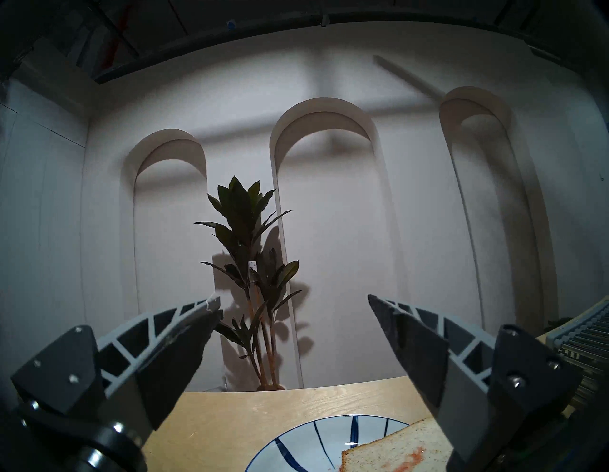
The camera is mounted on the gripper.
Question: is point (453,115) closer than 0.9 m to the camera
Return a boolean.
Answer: False

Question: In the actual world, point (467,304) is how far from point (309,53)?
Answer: 2.23 m

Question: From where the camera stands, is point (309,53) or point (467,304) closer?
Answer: Point (467,304)

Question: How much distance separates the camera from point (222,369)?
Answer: 1.61 m

